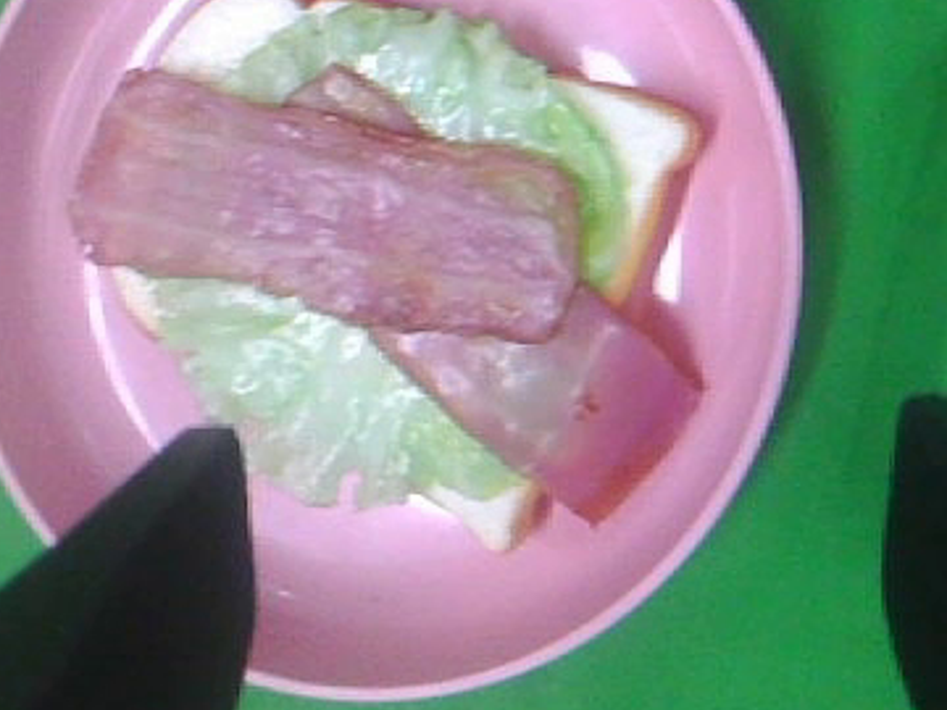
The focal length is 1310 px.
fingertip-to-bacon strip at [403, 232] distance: 18 cm
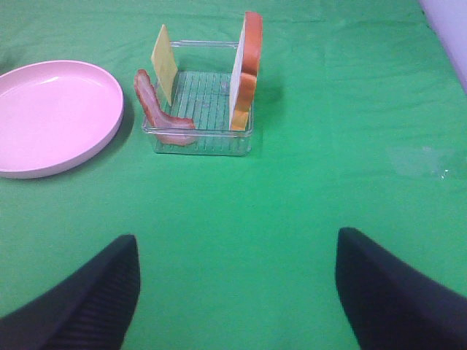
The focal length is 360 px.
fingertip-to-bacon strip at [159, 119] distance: 35 cm
